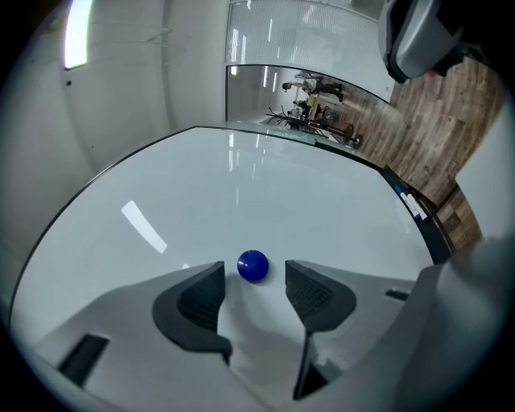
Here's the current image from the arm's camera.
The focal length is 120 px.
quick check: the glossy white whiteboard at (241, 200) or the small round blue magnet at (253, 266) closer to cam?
the small round blue magnet
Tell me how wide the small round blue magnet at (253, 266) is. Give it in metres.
0.030 m
